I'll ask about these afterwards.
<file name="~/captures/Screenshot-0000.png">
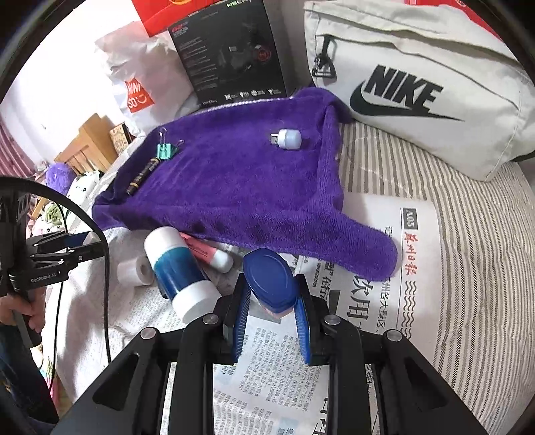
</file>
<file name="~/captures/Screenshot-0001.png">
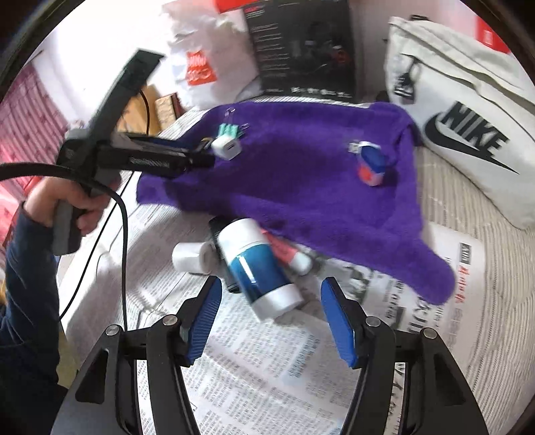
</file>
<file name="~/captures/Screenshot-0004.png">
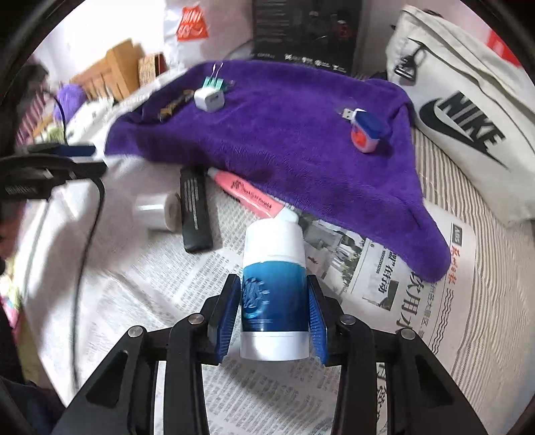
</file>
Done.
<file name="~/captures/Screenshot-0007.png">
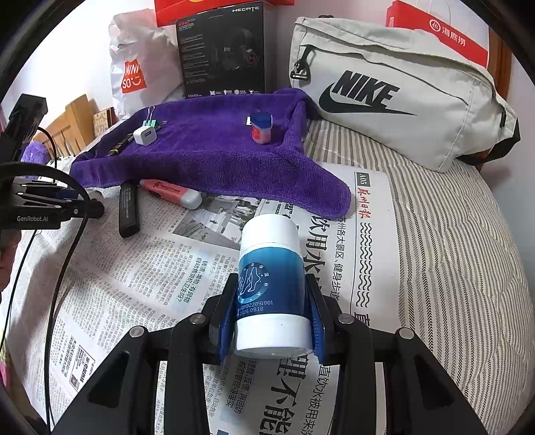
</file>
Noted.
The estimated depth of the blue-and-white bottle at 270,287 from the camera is 8.8 cm.
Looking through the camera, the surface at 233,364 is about 9.0 cm away.
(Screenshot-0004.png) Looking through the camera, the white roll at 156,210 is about 13.0 cm away.
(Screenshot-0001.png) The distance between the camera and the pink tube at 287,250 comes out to 16.9 cm.
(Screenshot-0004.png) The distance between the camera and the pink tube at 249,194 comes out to 15.1 cm.
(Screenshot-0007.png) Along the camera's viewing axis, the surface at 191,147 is 23.7 cm out.
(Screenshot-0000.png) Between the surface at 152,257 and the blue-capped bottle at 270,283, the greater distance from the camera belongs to the surface at 152,257.
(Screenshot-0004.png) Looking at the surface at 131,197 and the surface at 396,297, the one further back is the surface at 131,197.
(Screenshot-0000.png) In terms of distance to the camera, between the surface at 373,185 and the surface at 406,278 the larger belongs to the surface at 373,185.
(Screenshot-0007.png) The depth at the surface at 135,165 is 17.8 cm.
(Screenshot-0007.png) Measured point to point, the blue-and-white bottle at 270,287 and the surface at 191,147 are 22.3 cm apart.
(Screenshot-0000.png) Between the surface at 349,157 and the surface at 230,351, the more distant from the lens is the surface at 349,157.
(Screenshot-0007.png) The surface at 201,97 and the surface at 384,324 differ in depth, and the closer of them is the surface at 384,324.
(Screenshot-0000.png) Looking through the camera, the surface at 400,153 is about 20.0 cm away.
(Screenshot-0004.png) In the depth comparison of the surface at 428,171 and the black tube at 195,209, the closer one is the black tube at 195,209.
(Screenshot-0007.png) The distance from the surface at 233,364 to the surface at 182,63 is 55.5 cm.
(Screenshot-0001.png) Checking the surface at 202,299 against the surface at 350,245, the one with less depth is the surface at 202,299.
